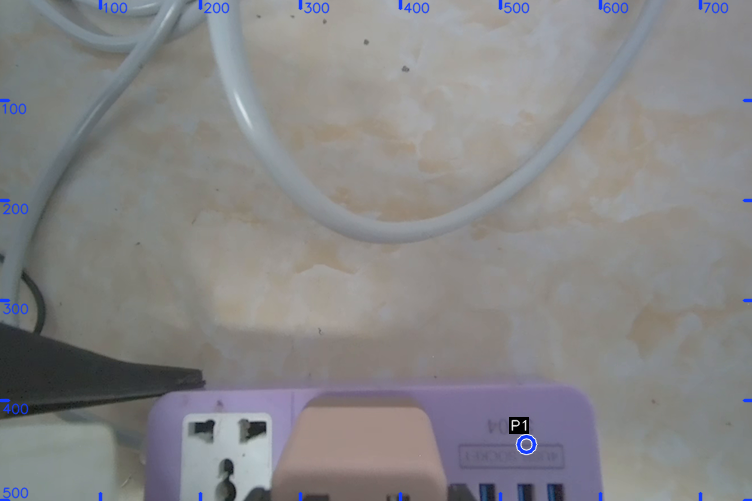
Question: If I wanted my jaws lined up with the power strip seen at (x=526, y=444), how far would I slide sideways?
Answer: 5.1 centimeters right

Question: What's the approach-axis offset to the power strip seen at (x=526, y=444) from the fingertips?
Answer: ~2.0 centimeters

